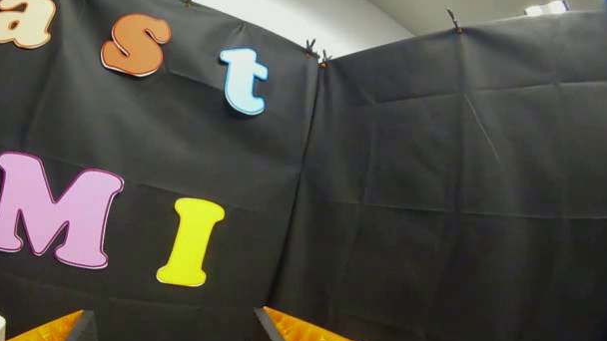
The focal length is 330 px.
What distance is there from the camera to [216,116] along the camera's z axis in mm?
1000

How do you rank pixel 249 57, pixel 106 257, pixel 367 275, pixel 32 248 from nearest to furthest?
1. pixel 32 248
2. pixel 106 257
3. pixel 367 275
4. pixel 249 57

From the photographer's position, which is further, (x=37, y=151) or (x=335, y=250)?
(x=335, y=250)

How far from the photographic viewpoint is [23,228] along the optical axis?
57.8 cm

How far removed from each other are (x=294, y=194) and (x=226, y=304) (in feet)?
1.625

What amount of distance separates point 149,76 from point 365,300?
1000 millimetres

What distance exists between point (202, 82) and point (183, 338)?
955 millimetres

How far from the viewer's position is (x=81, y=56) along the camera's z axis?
0.721 meters

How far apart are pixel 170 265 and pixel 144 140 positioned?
1.408ft

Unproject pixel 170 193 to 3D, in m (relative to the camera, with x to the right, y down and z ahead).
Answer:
(-0.379, 0.078, 0.865)

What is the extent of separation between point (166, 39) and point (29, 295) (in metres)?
1.001

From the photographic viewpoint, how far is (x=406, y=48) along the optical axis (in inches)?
43.45

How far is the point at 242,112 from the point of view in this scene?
1.058 metres

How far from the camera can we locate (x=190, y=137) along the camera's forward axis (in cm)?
93.5

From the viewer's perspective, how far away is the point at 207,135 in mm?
974

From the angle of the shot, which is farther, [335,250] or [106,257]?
[335,250]

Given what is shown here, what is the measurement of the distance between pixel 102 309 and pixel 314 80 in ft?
4.090

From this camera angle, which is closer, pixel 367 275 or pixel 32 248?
pixel 32 248

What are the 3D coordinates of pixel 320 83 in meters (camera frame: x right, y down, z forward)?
(0.095, -0.415, 1.352)

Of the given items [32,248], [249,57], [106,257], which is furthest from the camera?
[249,57]

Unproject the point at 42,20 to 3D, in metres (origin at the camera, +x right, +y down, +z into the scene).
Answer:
(-0.732, -0.549, 0.637)

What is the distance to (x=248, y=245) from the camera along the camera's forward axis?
1026 millimetres

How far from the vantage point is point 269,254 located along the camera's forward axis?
3.552 feet
